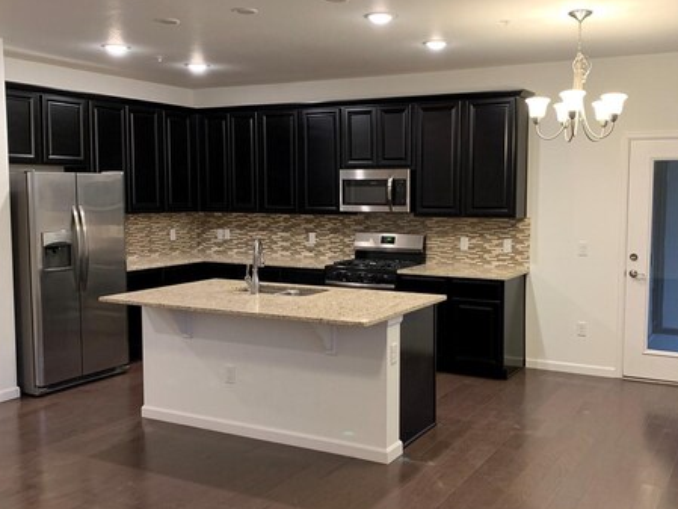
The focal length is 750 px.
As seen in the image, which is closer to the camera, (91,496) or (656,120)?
(91,496)

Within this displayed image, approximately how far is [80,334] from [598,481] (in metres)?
4.05

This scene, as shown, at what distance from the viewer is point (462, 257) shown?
265 inches

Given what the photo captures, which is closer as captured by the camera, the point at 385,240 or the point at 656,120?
the point at 656,120

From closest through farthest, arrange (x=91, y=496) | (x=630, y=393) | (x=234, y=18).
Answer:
(x=91, y=496) → (x=234, y=18) → (x=630, y=393)

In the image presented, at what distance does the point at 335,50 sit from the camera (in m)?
5.66

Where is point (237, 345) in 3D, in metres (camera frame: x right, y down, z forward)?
(-0.62, 0.56, 4.70)

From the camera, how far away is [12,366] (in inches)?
225

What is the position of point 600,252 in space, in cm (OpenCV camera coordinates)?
(216, -1, 607)

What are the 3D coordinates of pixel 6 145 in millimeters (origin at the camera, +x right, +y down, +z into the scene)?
(-2413, -792, 5632)

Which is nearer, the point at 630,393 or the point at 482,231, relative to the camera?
the point at 630,393

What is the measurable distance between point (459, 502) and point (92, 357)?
358 cm

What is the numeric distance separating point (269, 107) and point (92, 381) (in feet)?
9.89

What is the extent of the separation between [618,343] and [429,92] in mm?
2738

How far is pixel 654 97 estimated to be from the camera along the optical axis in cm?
574

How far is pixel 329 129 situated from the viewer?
7020 mm

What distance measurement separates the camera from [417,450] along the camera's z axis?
4.41 metres

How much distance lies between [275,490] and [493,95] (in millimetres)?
3733

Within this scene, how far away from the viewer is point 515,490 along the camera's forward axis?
3.81 meters

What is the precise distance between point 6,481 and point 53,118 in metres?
3.16

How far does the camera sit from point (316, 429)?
14.6 feet

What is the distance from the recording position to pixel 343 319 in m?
3.84

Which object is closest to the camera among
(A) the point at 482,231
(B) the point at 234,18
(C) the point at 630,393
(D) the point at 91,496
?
(D) the point at 91,496
